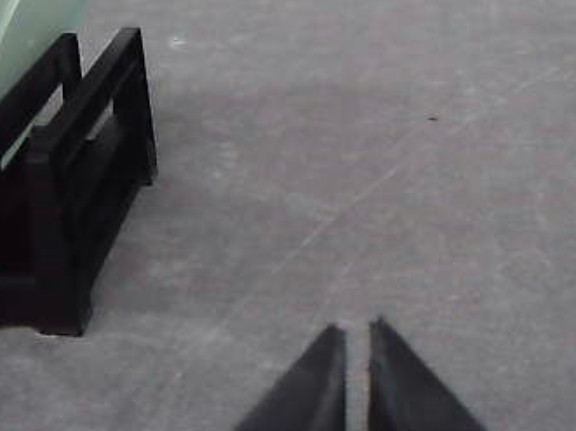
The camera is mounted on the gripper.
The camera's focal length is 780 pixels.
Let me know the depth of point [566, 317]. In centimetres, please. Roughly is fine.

about 31 cm

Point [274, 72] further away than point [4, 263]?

yes

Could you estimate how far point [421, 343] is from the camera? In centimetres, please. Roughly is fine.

about 30 cm

